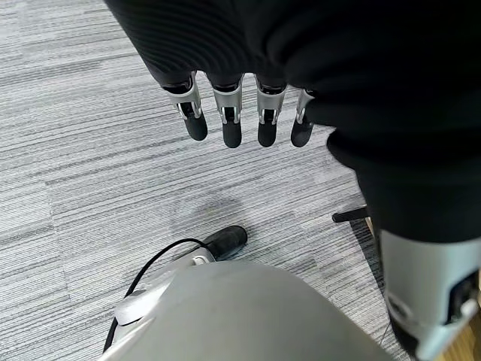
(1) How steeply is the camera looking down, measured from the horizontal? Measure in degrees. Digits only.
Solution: 69
